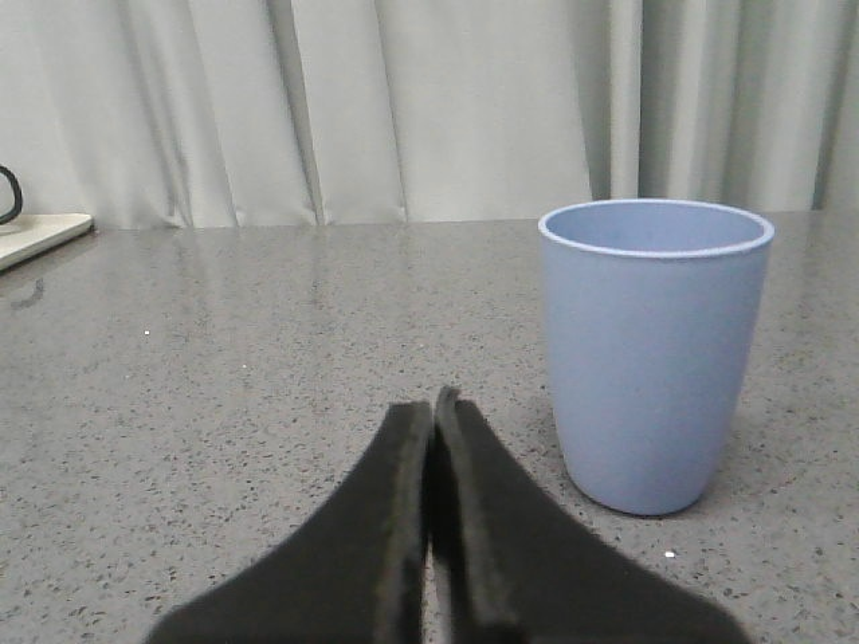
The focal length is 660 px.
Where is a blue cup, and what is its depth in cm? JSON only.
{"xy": [654, 281], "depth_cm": 20.1}
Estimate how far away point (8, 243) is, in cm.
63.6
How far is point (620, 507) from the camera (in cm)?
24.8
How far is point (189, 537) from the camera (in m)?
0.247
